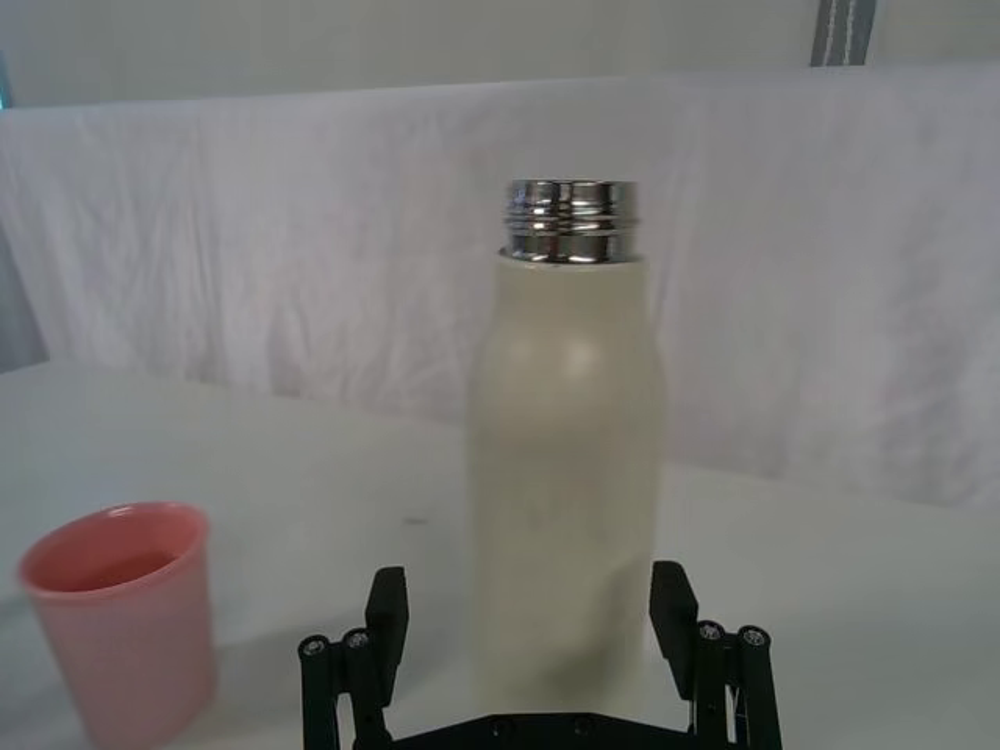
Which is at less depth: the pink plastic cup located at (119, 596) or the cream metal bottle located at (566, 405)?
cream metal bottle
